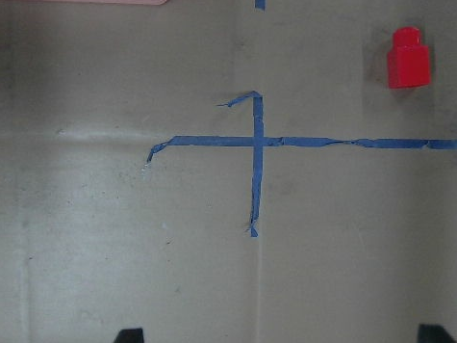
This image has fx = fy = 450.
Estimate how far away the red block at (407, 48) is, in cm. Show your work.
True size ~ 6.0 cm
Opposite edges: (406, 27), (410, 88)
Size in pixels = sqrt((410 - 406)**2 + (88 - 27)**2) = 61 px
Depth = focal length * true size / size in pixels = 450 * 6.0 / 61 = 44.3 cm
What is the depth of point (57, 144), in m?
0.468
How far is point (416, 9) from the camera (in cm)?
46.1
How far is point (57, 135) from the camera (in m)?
0.467
